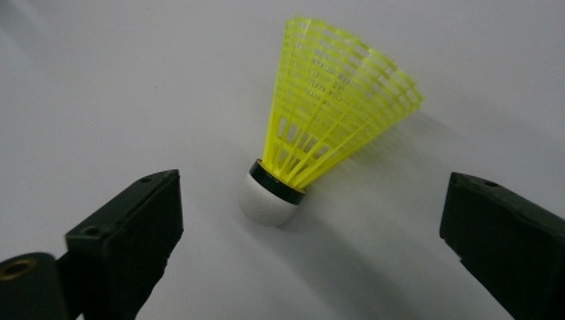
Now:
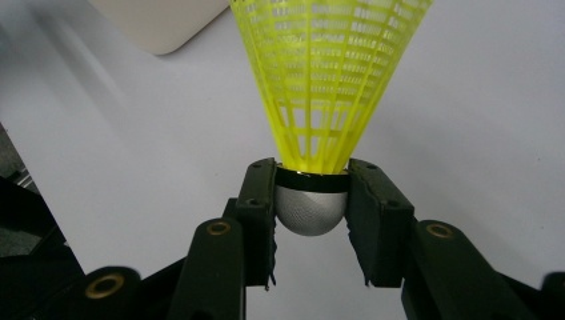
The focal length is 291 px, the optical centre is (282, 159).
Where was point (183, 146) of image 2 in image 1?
[114, 63]
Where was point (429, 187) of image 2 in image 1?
[429, 59]
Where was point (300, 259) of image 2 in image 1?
hidden
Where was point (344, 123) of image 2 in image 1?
moved
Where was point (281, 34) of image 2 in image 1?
moved
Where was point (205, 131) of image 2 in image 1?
[142, 43]
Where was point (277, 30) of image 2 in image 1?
moved
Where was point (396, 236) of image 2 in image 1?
on the gripper
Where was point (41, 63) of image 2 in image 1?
out of view
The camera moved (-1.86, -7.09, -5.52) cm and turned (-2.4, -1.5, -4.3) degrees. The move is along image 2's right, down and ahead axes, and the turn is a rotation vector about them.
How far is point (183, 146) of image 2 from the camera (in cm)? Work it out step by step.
Match in image 1: (114, 63)
Lens distortion: small
Without the rotation = (114, 63) rotated by (2.4, 1.5, 4.3) degrees = (130, 39)
Shift in y = 39 - 146 = -107 px
Pixels from centre = 39 - 159 = -120 px
Depth = (focal length × move down - pixels from centre × move ahead) / shift = (291 × (-7.09) - (-120) × (-5.52)) / (-107) = (-2063.19 - 662.4) / (-107) = -2725.59 / (-107) = 25.5 cm
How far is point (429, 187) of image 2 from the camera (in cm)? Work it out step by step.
Match in image 1: (429, 59)
Lens distortion: small
Without the rotation = (429, 59) rotated by (2.4, 1.5, 4.3) degrees = (449, 56)
Shift in y = 56 - 187 = -131 px
Pixels from centre = 56 - 159 = -103 px
Depth = (focal length × move down - pixels from centre × move ahead) / shift = (291 × (-7.09) - (-103) × (-5.52)) / (-131) = (-2063.19 - 568.56) / (-131) = -2631.75 / (-131) = 20.1 cm
